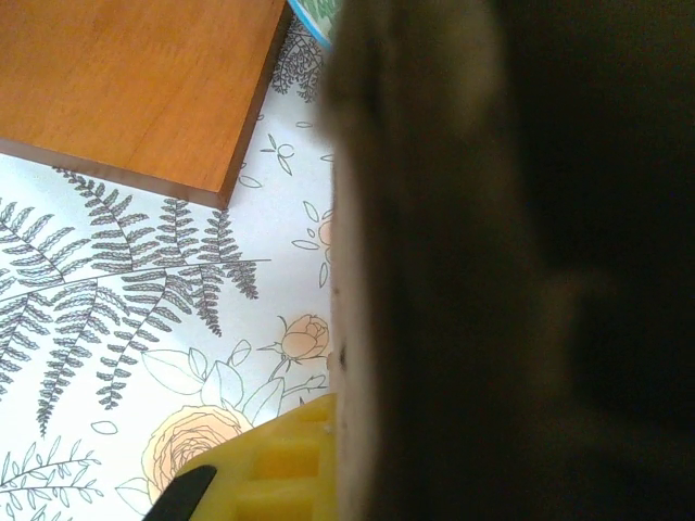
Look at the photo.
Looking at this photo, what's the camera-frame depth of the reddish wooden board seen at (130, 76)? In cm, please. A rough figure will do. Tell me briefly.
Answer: Around 16 cm.
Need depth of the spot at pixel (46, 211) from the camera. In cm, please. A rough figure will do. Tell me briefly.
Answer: 16 cm from the camera.
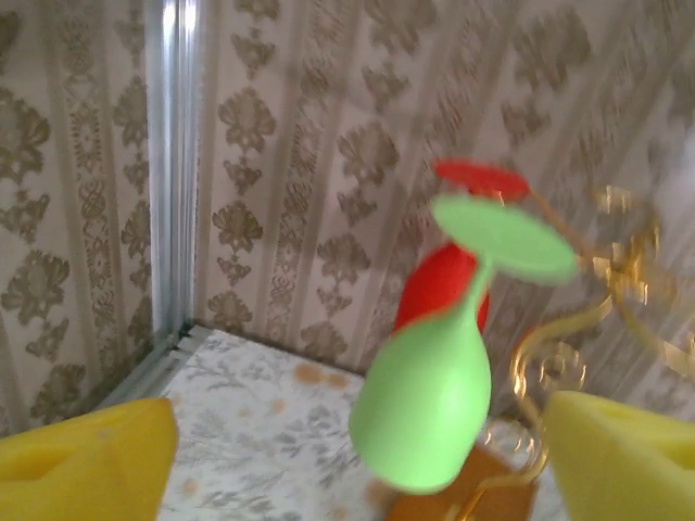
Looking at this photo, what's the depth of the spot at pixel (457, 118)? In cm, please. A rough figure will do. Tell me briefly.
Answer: Around 42 cm.
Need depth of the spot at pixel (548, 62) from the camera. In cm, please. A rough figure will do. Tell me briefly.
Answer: 38 cm from the camera.
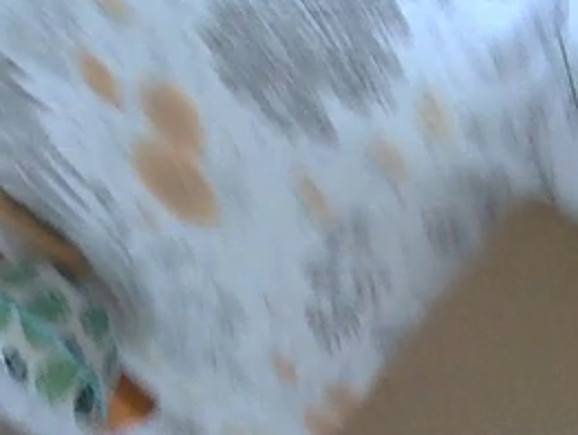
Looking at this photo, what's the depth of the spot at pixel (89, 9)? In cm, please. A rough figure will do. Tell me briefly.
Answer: Around 33 cm.
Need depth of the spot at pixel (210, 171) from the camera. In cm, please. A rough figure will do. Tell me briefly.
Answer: 36 cm from the camera.
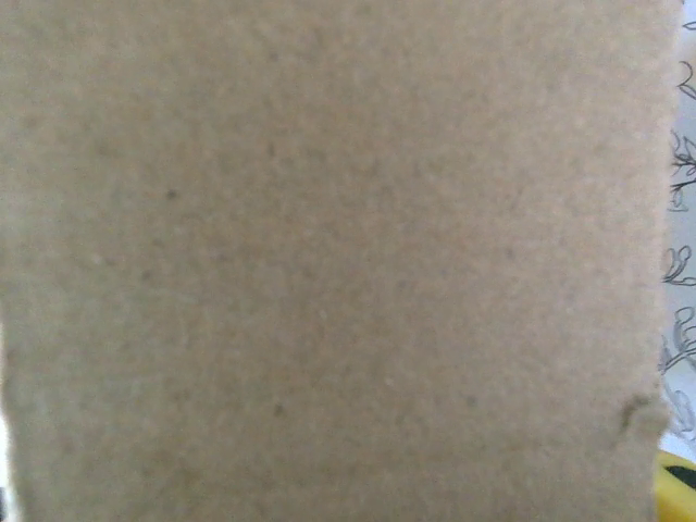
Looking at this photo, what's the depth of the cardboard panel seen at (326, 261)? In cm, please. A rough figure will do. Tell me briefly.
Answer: Around 5 cm.
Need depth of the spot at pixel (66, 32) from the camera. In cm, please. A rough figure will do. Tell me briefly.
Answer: 4 cm from the camera.
